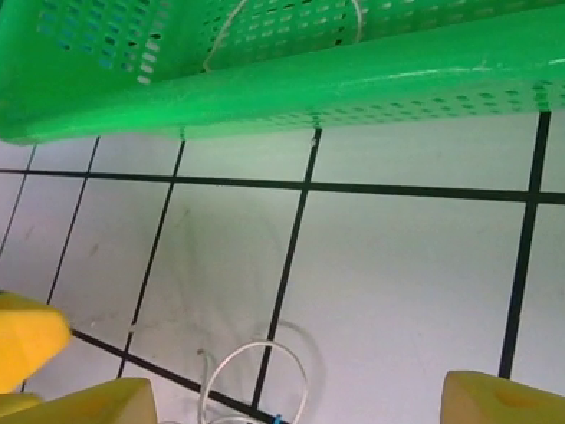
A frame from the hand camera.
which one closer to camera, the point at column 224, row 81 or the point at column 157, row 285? Of the point at column 224, row 81 and the point at column 157, row 285, nearest the camera position is the point at column 224, row 81.
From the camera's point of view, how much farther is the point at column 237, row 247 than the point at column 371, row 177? The camera's distance to the point at column 237, row 247 is greater than its distance to the point at column 371, row 177 by 4.0 cm.
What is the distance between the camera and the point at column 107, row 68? From the lens, the point at column 107, row 68 is about 31.9 cm away.
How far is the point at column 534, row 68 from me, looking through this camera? The camera depth at the point at column 534, row 68 is 9.8 cm.
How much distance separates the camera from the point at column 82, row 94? Relative to the camera, the point at column 82, row 94 sits at a depth of 30.9 cm.
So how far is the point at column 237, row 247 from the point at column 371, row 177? The real-world distance between the point at column 237, row 247 and the point at column 371, row 177 is approximately 7.7 cm.
